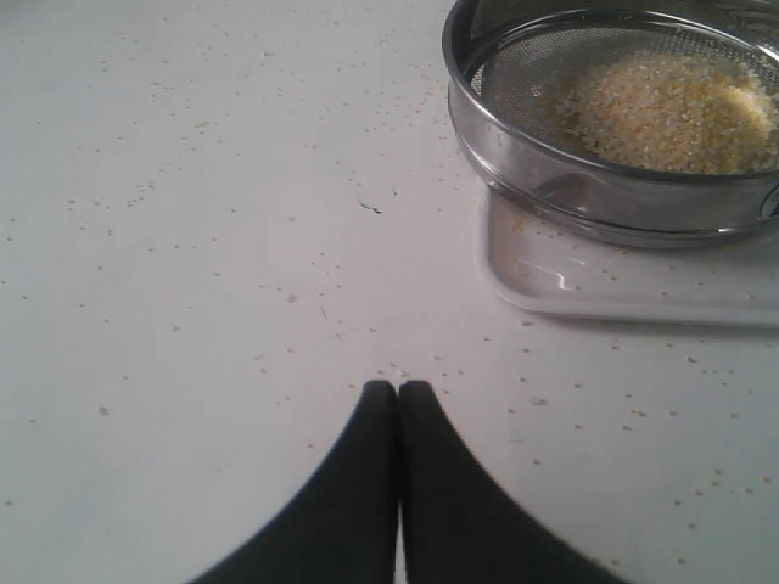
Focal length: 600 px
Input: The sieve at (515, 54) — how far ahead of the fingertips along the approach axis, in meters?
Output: About 0.293 meters
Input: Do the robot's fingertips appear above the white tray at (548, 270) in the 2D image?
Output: No
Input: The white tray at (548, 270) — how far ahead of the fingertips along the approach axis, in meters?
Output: About 0.162 meters
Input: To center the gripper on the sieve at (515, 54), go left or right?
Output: Right
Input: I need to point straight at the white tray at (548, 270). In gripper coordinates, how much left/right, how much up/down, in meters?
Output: 0.074 meters right, 0.029 meters down
